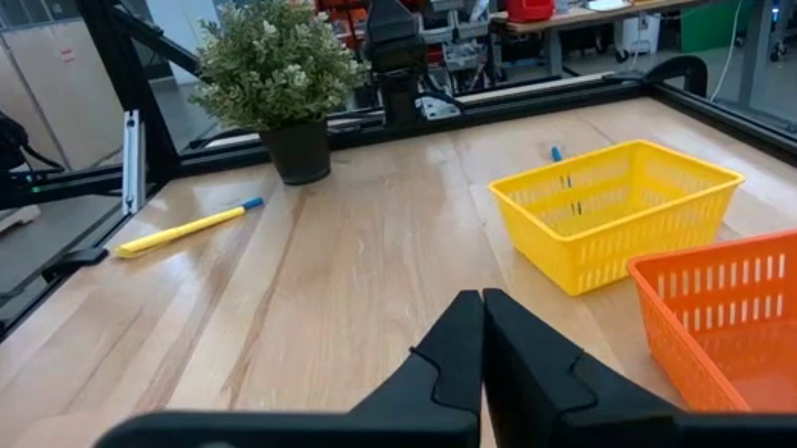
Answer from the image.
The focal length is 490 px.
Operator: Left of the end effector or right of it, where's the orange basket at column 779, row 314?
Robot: Right.
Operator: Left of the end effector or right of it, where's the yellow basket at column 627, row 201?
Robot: Right.
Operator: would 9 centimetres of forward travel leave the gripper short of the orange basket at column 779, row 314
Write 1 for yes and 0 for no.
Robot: 1
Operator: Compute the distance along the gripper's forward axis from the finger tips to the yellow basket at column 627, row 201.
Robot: 0.319 metres.
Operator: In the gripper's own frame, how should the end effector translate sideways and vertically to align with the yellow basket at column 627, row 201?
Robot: Right by 0.163 metres, down by 0.079 metres.
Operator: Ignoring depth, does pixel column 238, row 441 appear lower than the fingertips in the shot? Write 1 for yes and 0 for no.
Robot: 1.
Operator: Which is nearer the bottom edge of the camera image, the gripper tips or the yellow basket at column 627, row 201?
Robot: The gripper tips.
